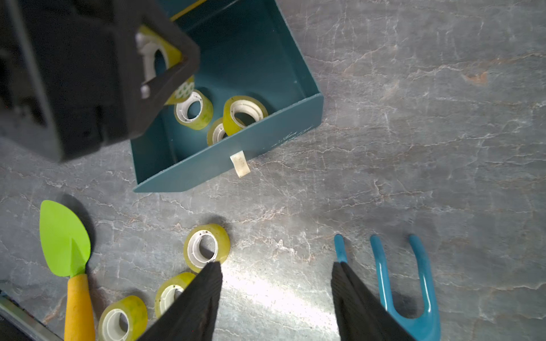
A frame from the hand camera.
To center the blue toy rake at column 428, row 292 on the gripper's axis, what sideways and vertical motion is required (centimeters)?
right 12.1 cm, down 6.3 cm

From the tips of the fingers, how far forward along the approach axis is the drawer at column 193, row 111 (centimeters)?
about 18.5 cm

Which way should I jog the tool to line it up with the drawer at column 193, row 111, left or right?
left

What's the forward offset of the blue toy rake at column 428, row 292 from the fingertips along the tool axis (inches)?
about 1.2 in

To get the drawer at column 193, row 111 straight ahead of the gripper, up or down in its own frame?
up

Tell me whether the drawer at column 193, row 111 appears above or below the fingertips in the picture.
above

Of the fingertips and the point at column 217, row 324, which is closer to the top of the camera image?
the fingertips

